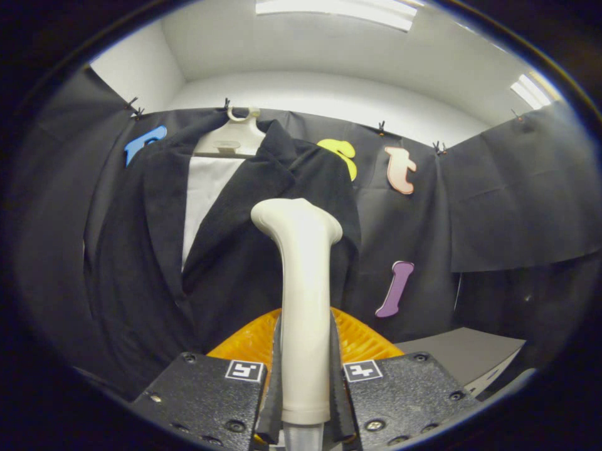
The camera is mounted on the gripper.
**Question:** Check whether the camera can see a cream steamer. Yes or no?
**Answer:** yes

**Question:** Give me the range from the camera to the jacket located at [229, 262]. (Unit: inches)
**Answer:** 8.5

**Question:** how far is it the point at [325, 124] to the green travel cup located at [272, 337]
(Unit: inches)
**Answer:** not found

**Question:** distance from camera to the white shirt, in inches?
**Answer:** 9.8

